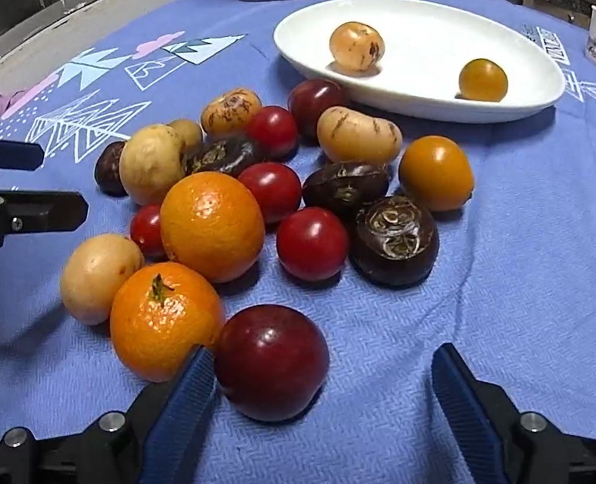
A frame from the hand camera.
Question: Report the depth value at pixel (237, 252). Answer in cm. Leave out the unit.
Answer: 13.9

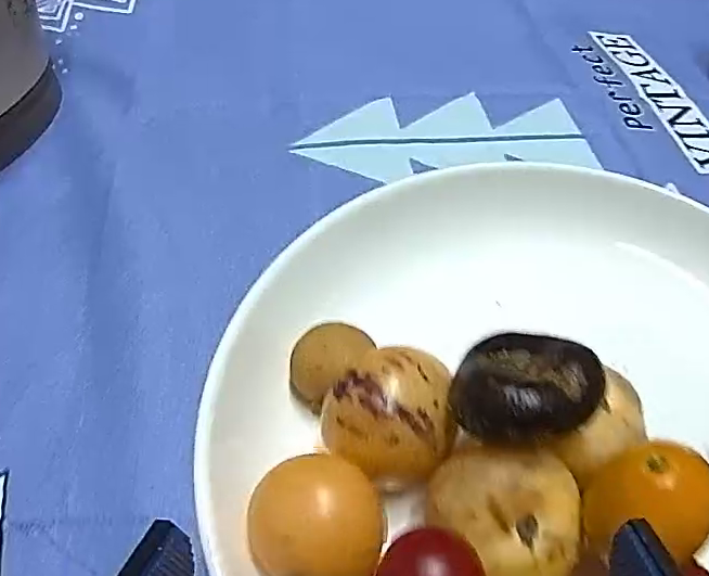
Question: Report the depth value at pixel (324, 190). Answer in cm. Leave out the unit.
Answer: 32.0

